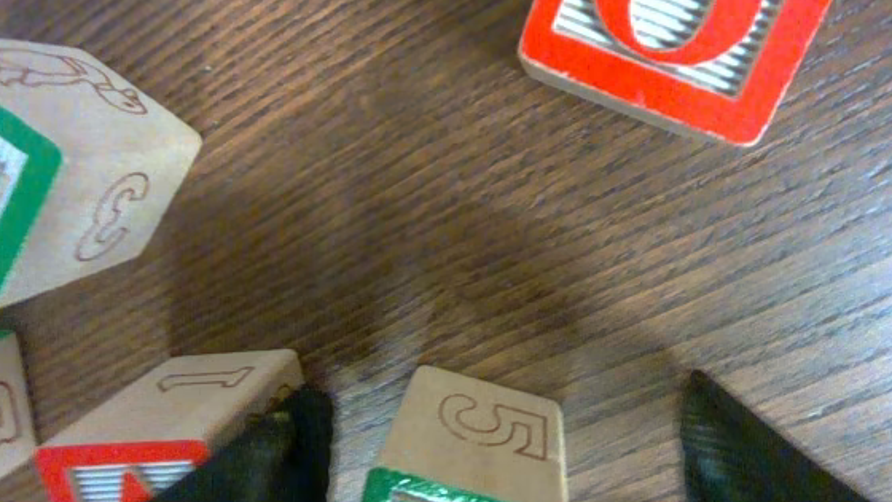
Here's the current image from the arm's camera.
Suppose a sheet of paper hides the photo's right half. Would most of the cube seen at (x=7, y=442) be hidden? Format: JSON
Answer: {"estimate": "no"}
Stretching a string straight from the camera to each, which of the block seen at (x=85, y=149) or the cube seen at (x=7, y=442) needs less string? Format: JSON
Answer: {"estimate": "the block"}
